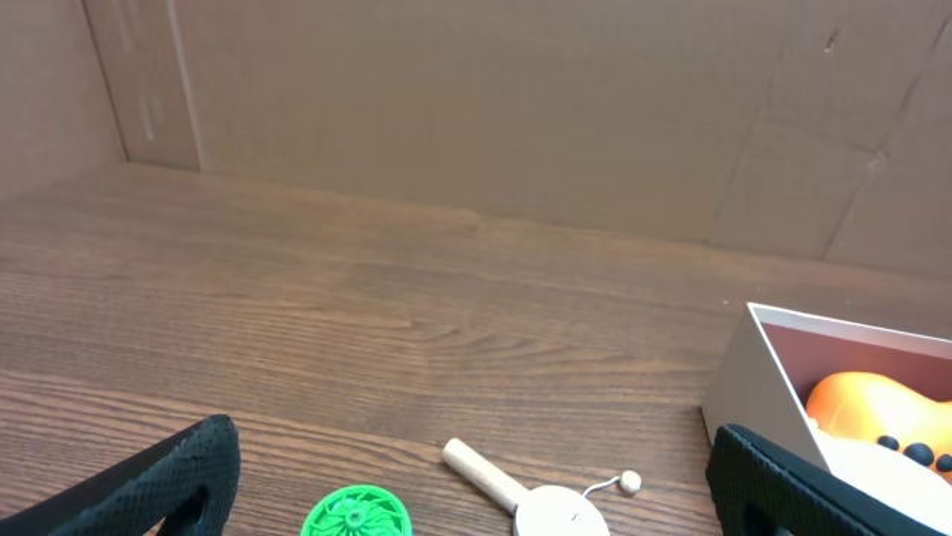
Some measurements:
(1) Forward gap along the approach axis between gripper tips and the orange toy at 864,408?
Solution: 143 mm from the fingertips.
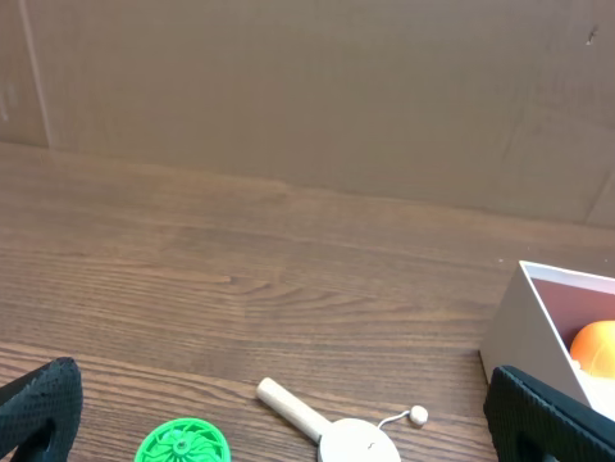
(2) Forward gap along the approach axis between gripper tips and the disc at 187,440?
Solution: 87 mm from the fingertips.
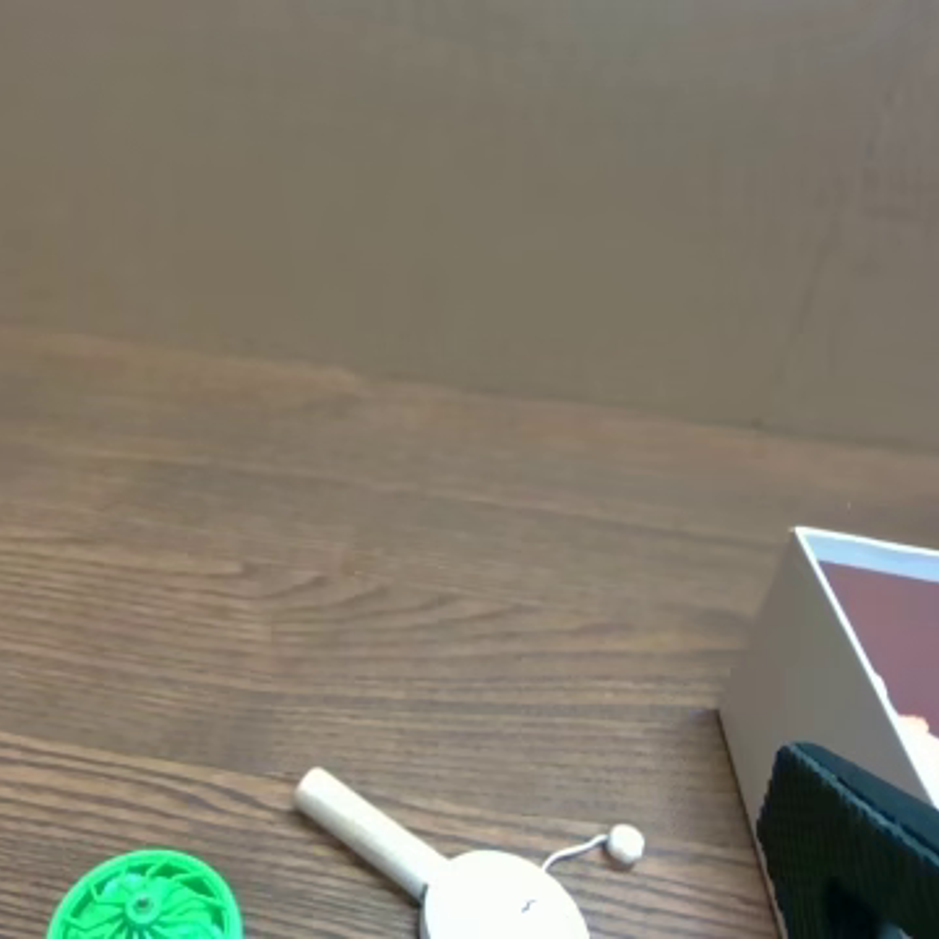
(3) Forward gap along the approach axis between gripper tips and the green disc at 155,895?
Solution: 87 mm from the fingertips.
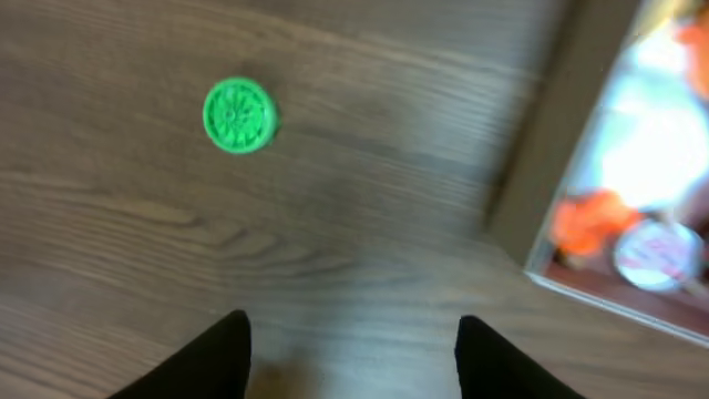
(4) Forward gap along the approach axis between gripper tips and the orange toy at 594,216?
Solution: 109 mm from the fingertips.
